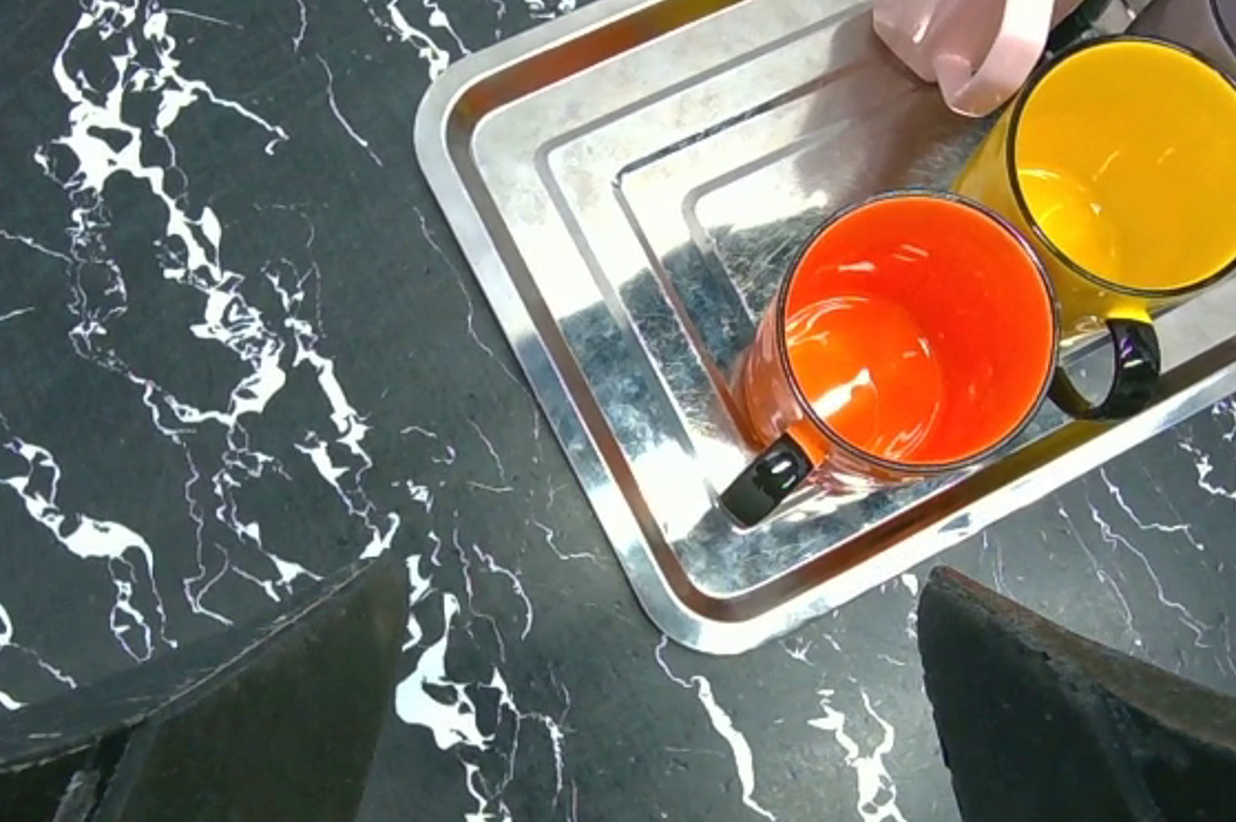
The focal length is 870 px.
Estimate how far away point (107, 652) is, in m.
0.317
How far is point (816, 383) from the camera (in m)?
0.338
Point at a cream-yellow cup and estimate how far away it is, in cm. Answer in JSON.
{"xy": [1133, 162], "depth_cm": 31.7}
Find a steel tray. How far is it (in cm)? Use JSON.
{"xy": [635, 157], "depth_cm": 35.3}
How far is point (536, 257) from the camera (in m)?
0.345
